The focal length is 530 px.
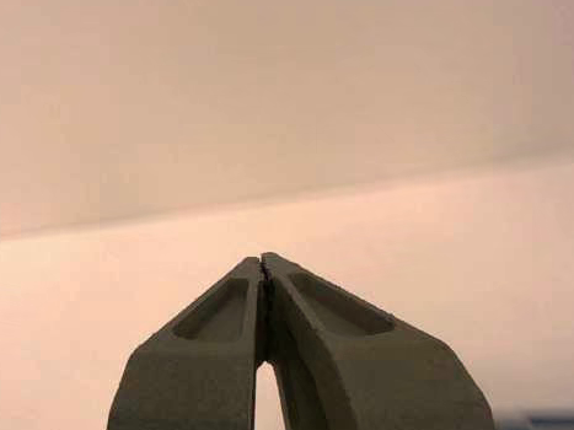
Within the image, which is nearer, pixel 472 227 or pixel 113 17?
pixel 113 17

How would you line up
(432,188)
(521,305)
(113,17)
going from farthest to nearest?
1. (432,188)
2. (521,305)
3. (113,17)

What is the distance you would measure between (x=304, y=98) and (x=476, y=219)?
25.2 centimetres

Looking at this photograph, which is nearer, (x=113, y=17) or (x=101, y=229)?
(x=113, y=17)

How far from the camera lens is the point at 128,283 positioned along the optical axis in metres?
0.573

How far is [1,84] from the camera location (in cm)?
49.6

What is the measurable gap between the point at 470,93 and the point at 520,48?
73mm

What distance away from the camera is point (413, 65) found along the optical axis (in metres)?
0.614

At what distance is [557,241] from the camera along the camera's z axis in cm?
64.1

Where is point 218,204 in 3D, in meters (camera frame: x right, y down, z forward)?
(-0.088, -0.013, 0.665)

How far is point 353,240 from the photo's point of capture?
2.063 ft

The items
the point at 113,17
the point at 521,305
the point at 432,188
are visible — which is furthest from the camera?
the point at 432,188

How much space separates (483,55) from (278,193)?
0.289m

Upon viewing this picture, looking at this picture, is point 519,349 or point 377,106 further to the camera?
point 377,106

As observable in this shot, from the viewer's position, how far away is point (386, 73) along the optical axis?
61.0 cm

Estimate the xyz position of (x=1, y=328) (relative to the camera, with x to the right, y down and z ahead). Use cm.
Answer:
(-29.3, 11.8, 52.3)

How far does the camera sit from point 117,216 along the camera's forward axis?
638 mm

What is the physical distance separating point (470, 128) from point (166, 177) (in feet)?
1.272

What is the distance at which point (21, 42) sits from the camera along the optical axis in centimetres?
47.6

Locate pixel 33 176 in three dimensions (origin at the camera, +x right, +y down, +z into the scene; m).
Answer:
(-0.287, -0.043, 0.573)

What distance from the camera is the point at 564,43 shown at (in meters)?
0.654

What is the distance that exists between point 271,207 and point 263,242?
0.062 m

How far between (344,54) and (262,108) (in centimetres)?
10.7
